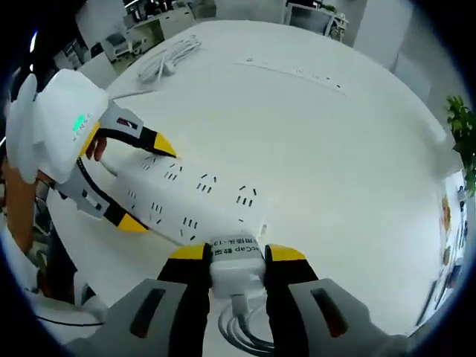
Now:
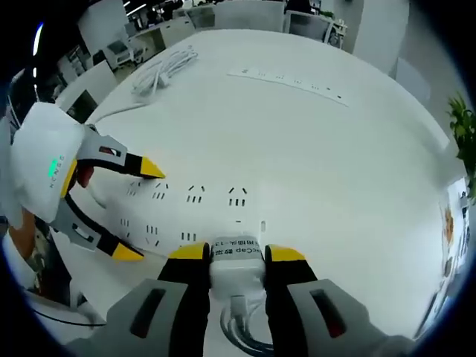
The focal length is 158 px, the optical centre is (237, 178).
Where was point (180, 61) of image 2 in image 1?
[184, 50]
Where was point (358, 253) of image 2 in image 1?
[358, 232]
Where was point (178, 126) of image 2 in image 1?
[185, 110]
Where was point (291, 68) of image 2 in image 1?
[293, 59]
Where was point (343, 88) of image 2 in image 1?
[342, 78]
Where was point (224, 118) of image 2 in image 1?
[230, 103]
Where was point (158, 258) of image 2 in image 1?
[167, 235]
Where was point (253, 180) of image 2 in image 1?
[259, 159]
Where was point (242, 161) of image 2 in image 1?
[247, 142]
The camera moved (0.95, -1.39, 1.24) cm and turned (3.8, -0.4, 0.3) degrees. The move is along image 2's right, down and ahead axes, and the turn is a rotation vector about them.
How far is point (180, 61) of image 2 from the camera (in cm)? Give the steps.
Same point in image 1: (184, 50)
Lens distortion: too large to triangulate
Depth ≈ 32.9 cm
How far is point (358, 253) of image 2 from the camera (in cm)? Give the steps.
Same point in image 1: (358, 232)
Lens distortion: too large to triangulate
Depth ≈ 13.9 cm
